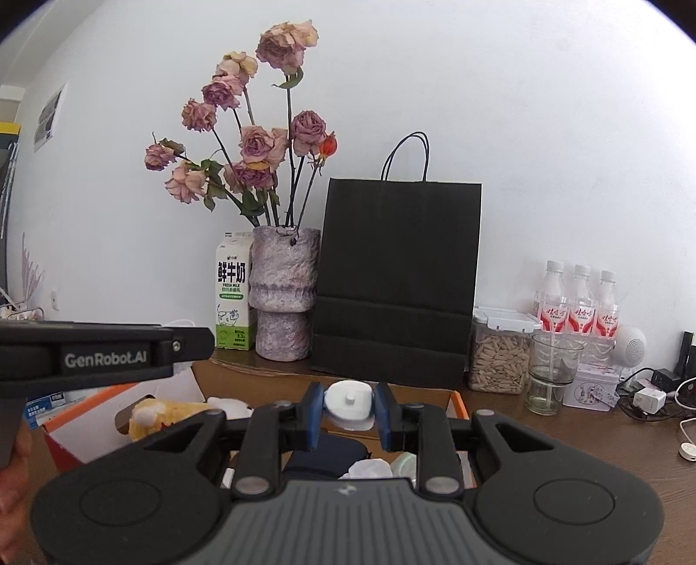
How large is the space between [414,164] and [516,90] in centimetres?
28.3

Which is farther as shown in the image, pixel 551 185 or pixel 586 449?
pixel 551 185

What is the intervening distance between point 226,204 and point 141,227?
0.335 metres

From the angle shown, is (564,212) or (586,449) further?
(564,212)

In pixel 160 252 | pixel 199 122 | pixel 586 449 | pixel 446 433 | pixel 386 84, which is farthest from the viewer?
pixel 160 252

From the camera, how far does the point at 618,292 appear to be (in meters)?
0.473

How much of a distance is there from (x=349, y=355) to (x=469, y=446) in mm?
444

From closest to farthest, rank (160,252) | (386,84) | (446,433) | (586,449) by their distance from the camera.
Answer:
(446,433), (586,449), (386,84), (160,252)

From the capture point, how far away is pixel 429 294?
1.574 ft

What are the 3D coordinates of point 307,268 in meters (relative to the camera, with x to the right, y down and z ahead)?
(-0.071, -0.078, 0.552)

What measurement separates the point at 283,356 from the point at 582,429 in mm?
513

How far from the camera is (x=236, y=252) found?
1.929 ft

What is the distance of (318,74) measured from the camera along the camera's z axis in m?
0.569

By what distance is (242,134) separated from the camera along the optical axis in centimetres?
41.7

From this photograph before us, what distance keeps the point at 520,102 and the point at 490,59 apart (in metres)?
0.119

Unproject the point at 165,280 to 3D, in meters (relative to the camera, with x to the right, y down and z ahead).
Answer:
(-0.494, -0.092, 0.774)

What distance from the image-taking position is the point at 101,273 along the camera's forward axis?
87.4 centimetres

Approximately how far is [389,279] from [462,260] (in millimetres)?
116

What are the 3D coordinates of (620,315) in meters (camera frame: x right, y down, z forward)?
(0.541, 0.002, 0.476)

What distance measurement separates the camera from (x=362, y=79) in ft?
1.794

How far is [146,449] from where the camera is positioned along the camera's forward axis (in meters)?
0.063

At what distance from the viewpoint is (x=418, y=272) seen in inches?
19.02

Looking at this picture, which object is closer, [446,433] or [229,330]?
[446,433]
